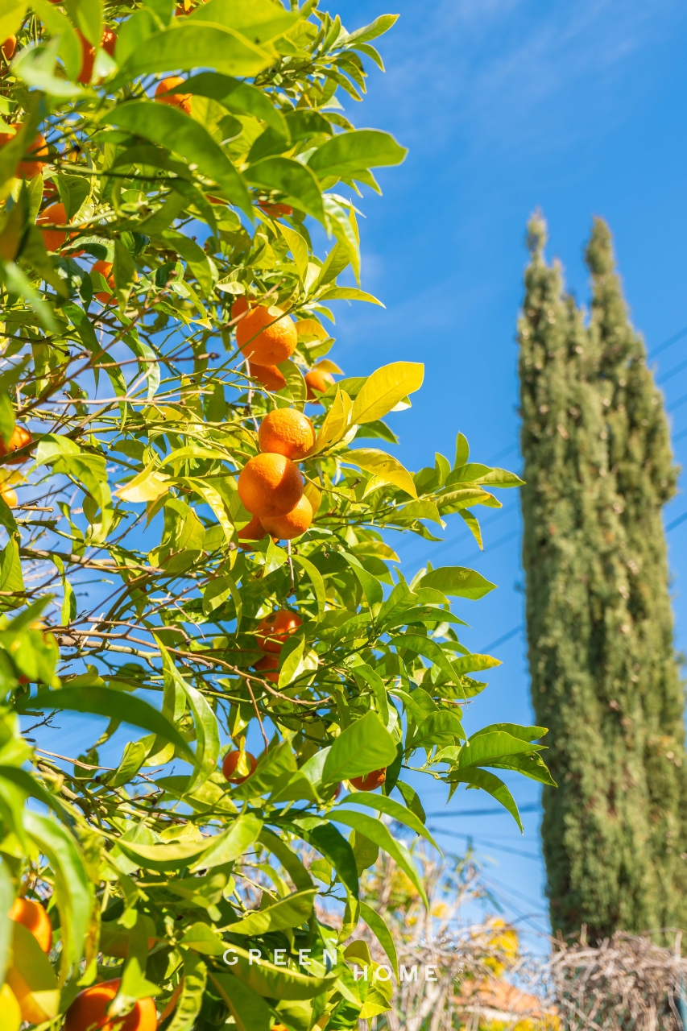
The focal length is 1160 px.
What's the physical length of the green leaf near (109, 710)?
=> 0.130 m
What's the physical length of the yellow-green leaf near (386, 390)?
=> 0.091 m
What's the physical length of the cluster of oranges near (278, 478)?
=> 0.231 m
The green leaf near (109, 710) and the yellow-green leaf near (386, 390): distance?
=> 0.480 m
